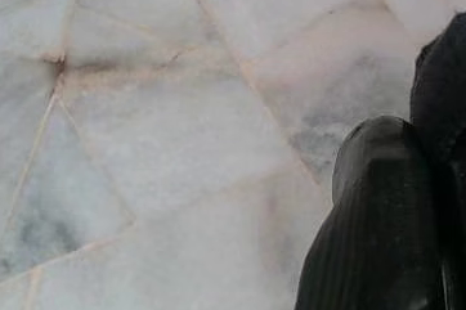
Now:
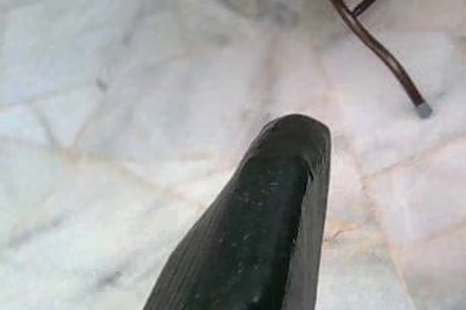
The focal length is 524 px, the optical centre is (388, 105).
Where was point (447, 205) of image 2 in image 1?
[293, 9]
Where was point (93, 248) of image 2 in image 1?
out of view
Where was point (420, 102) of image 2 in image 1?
out of view
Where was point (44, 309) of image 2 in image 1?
out of view
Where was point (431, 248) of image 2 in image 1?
[282, 56]
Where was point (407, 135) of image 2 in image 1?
out of view
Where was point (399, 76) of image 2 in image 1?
out of view
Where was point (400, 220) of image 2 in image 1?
[245, 32]
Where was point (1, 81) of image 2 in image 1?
out of view
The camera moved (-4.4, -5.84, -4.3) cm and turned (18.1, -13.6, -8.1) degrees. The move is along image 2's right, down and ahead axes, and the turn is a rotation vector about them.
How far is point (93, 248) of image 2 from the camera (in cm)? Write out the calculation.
Match in image 1: out of view, so can't triangulate
Estimated depth ≈ 81.6 cm
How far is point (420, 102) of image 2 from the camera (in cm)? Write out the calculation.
Match in image 1: out of view, so can't triangulate
Estimated depth ≈ 92.7 cm
